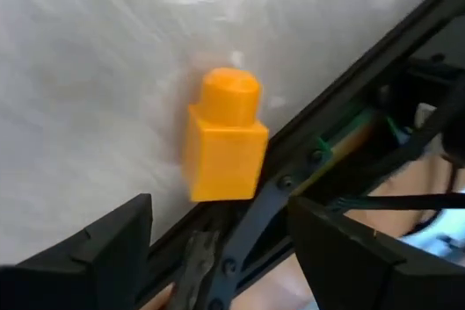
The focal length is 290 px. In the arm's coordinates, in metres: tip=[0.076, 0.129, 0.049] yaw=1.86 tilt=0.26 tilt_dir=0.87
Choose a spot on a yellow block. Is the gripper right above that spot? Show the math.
Yellow block: at (226, 132)
Spot straight below the gripper: (210, 164)
Gap right in the picture ~ 0.008 m
Gap up in the picture ~ 0.015 m
Picture right, in the arm's axes = (cos(yaw), sin(yaw)) = (cos(1.86), sin(1.86)) = (-0.285, 0.958)
Picture up, in the arm's axes = (-sin(yaw), cos(yaw)) = (-0.958, -0.285)
Move = gap right * picture right + gap up * picture up = 0.008 * (-0.285, 0.958) + 0.015 * (-0.958, -0.285) = (-0.017, 0.003) m
Goal = tip + move = (0.076, 0.129) + (-0.017, 0.003) = (0.059, 0.132) m
Length of the move = sqrt((-0.017)**2 + 0.003**2) = 0.017 m
Lined up (within 0.02 m)? 0.017 < 0.02, so yes
